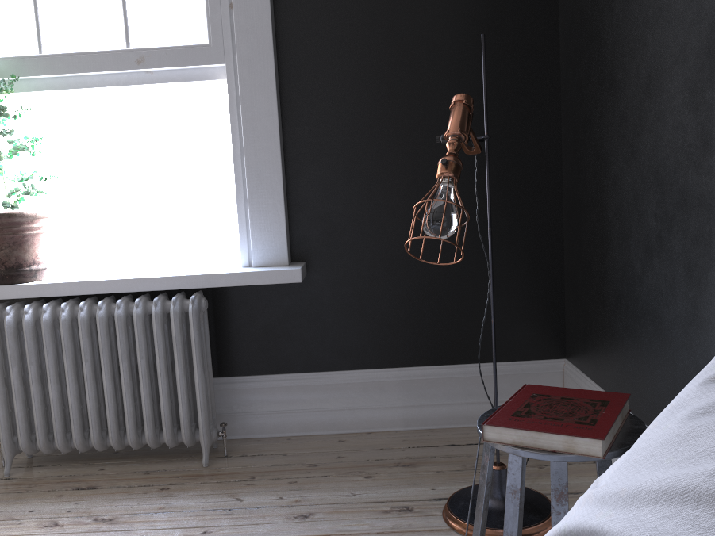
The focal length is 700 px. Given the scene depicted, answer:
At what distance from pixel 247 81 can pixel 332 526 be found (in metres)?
2.05

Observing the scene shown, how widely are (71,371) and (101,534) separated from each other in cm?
88

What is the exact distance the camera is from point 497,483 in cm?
264

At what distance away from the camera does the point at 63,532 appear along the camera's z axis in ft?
8.97

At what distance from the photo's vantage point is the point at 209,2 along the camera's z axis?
11.0 ft

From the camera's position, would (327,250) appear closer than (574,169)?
No

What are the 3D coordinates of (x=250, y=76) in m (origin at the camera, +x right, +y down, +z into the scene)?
(-0.51, -0.92, 3.36)

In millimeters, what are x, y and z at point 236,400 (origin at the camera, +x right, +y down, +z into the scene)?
(-637, 693, 3672)

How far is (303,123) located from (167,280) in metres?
1.03

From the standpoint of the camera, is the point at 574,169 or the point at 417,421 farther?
the point at 417,421

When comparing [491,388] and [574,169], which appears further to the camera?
[491,388]

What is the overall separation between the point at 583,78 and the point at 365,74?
3.39 feet

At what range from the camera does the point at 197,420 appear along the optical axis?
138 inches

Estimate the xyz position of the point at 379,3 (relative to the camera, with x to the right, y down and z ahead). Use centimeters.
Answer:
(11, -129, 346)

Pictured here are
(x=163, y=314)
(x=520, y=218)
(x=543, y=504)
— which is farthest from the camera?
(x=520, y=218)

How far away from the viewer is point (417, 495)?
290cm

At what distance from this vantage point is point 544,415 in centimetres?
168

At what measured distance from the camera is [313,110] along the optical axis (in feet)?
11.5

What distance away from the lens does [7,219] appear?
324cm

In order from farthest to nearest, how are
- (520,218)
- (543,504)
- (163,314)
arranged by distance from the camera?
(520,218) > (163,314) > (543,504)

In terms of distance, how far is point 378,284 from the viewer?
11.9 feet

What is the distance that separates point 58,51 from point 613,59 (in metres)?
2.54

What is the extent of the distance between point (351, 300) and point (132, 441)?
1267 mm
